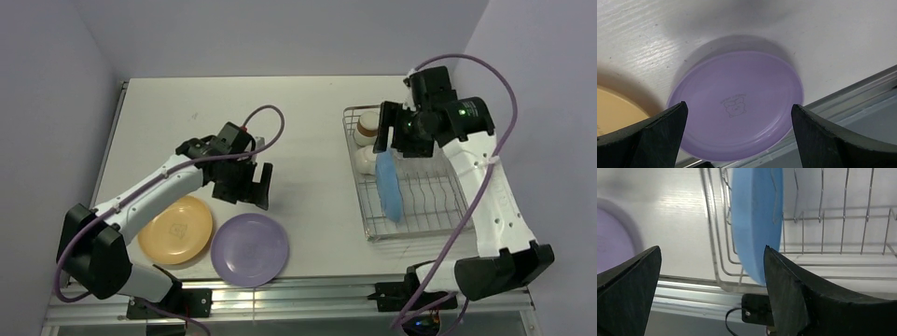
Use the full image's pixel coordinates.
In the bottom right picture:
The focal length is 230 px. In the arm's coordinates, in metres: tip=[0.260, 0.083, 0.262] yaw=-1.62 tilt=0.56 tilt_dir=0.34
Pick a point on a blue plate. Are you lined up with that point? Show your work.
Blue plate: pixel (757, 214)
Where the gripper would land: (729, 221)
Gap right in the picture ~ 0.024 m
Gap up in the picture ~ 0.004 m
Picture right, in the arm's axes = (cos(yaw), sin(yaw)) = (cos(-1.62), sin(-1.62)) = (-0.049, -0.999)
Picture up, in the arm's axes = (-sin(yaw), cos(yaw)) = (0.999, -0.049)
Move = gap right * picture right + gap up * picture up = 0.024 * (-0.049, -0.999) + 0.004 * (0.999, -0.049) = (0.003, -0.024) m
Goal = tip + move = (0.260, 0.083) + (0.003, -0.024) = (0.263, 0.059) m
Length of the move = sqrt(0.003**2 + (-0.024)**2) = 0.024 m
Lined up (within 0.02 m)? 0.024 >= 0.02, so no
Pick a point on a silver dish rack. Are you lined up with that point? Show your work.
Silver dish rack: pixel (703, 174)
Where the gripper would land: (729, 221)
Gap right in the picture ~ -0.087 m
Gap up in the picture ~ 0.013 m
Picture right, in the arm's axes = (cos(yaw), sin(yaw)) = (cos(-1.62), sin(-1.62)) = (-0.049, -0.999)
Picture up, in the arm's axes = (-sin(yaw), cos(yaw)) = (0.999, -0.049)
Move = gap right * picture right + gap up * picture up = -0.087 * (-0.049, -0.999) + 0.013 * (0.999, -0.049) = (0.017, 0.086) m
Goal = tip + move = (0.260, 0.083) + (0.017, 0.086) = (0.277, 0.169) m
Length of the move = sqrt(0.017**2 + 0.086**2) = 0.088 m
Lined up (within 0.02 m)? 0.088 >= 0.02, so no
